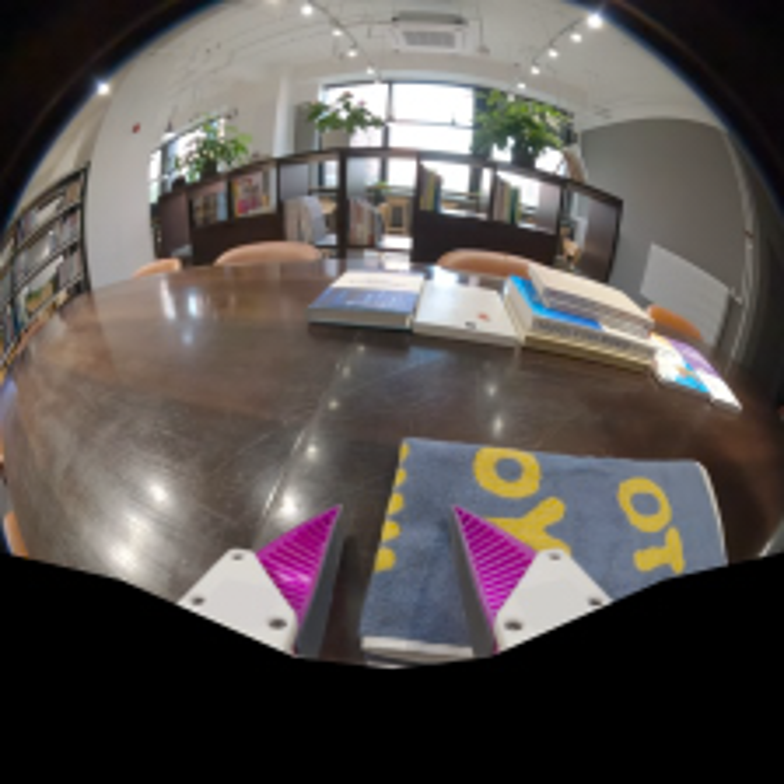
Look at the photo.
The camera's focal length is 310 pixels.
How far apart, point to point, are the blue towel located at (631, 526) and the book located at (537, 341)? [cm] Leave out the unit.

29

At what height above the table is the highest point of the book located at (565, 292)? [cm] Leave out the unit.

9

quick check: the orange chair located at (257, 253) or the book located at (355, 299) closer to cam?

book

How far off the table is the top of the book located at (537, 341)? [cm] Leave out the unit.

2

